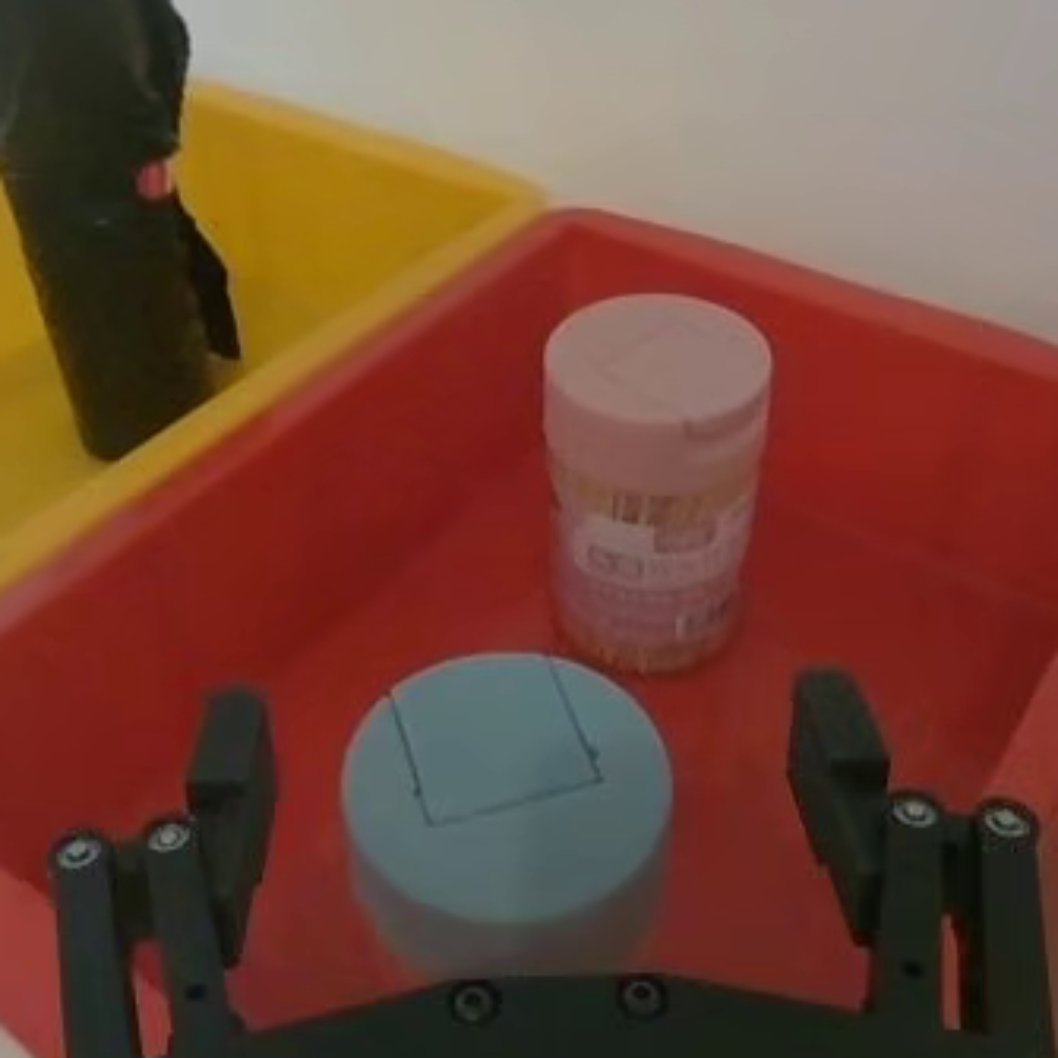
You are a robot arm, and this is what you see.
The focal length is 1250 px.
Input: Please check if the pink capped jar seen at <658, 484>'s width goes beyond 7.9 cm.
Output: no
Input: length the pink capped jar seen at <658, 484> please
Measure in cm.
Output: 9.0 cm
Input: Which is the far one, the roll seen at <83, 165> or the grey-blue lidded jar seen at <506, 797>?
Output: the roll
